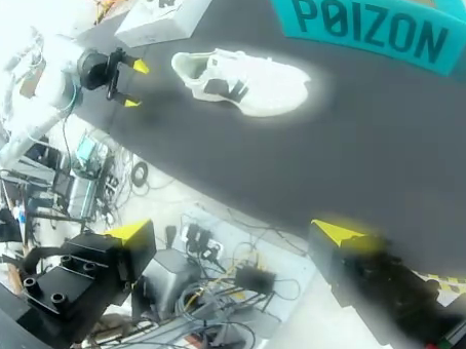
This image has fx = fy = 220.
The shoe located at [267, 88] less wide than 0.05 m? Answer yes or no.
no
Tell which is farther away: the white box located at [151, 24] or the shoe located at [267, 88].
white box
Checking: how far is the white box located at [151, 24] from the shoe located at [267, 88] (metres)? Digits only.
0.493
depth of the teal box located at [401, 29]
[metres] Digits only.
0.256
